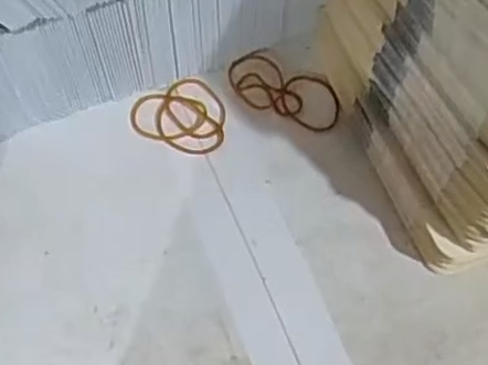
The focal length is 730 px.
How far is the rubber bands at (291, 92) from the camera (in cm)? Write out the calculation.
Edges: (229, 64), (340, 117)
Real size ≈ 7.1 cm
Size in the image = √((340 − 229)² + (117 − 64)²) = 123 px
Distance = focal length × real size / size in the image = 730 × 7.1 / 123 = 42.1 cm
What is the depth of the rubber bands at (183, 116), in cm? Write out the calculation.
Edges: (128, 116), (226, 116)
Real size ≈ 5.6 cm
Size in the image = 226 − 128 = 98 px
Distance = focal length × real size / size in the image = 730 × 5.6 / 98 = 41.7 cm
